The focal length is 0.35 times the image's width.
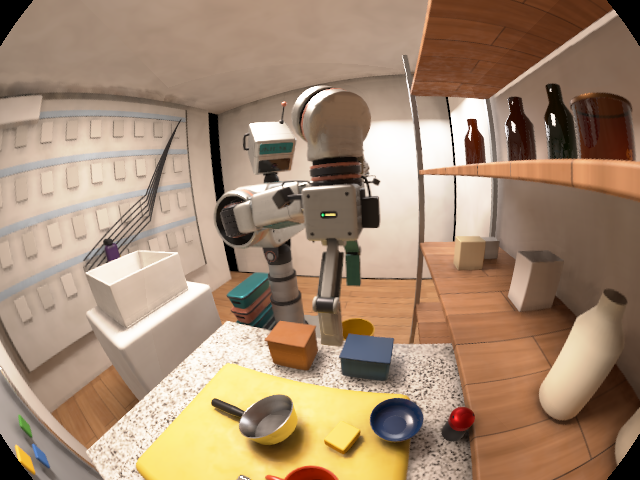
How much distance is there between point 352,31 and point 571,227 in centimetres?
196.2

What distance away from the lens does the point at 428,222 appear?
2.52 m

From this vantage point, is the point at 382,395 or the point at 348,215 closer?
the point at 348,215

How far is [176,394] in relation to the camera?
41.1 cm

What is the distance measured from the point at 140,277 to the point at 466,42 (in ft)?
5.20

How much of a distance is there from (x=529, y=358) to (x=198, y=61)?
269.2cm

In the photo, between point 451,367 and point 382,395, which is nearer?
point 382,395

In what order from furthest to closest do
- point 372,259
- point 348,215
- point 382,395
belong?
point 372,259 → point 382,395 → point 348,215

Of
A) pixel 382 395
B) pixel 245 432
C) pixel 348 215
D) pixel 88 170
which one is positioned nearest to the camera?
pixel 348 215

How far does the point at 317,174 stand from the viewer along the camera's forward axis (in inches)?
9.80

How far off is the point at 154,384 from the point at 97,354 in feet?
4.92

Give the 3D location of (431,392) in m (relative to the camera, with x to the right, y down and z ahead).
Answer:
(0.258, 0.352, 0.393)

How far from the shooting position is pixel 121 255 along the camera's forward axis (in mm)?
1533

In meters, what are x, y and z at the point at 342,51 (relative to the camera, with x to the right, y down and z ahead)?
(0.214, -1.791, 1.609)

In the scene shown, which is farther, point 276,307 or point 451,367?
point 276,307

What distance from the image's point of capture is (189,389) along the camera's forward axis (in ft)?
1.43

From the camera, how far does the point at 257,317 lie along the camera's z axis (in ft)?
3.78

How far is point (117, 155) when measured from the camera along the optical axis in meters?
1.40

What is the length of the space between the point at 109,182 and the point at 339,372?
231.8 cm

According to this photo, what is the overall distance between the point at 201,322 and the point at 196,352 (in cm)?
48.5

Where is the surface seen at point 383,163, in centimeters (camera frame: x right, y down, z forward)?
(75.0, -90.3, 248.5)

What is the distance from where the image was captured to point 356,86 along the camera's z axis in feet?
7.50

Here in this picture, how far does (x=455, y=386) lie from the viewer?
387mm
